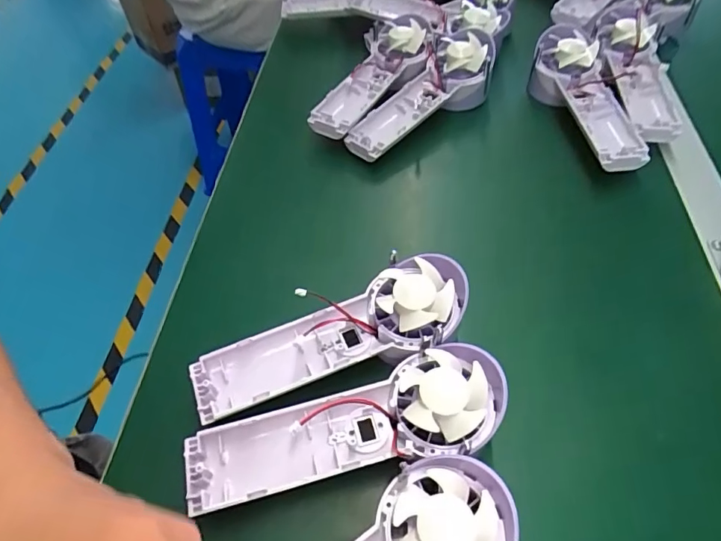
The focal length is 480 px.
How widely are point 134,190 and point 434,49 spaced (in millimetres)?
1524

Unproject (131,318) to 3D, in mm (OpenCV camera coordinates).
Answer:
(-594, 125, 1245)

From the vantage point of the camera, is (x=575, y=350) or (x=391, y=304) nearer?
(x=391, y=304)

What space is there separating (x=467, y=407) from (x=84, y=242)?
194.6cm

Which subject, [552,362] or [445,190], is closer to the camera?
[445,190]

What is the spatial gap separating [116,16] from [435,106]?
178.6cm

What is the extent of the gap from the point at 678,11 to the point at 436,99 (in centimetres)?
31.4

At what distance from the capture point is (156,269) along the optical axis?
129.6 cm

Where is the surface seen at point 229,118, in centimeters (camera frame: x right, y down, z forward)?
(-40.5, -47.2, 148.7)

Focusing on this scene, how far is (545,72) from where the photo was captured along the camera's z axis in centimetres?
47.4

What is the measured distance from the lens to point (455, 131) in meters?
0.474

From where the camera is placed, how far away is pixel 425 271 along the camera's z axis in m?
0.302

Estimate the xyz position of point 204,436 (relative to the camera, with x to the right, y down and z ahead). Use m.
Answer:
(-0.087, 0.093, 0.267)

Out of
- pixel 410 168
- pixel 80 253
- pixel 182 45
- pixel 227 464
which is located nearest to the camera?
pixel 227 464

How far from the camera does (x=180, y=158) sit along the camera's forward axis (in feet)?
4.952

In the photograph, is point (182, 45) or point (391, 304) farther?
point (182, 45)

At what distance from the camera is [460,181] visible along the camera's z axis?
1.612ft

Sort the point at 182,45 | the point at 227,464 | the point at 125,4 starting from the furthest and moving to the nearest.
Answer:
1. the point at 125,4
2. the point at 182,45
3. the point at 227,464

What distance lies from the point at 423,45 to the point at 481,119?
98 mm

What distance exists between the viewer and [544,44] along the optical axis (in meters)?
0.473

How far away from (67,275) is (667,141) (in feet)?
6.597

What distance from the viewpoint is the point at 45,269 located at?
6.096 feet

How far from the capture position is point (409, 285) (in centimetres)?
30.2
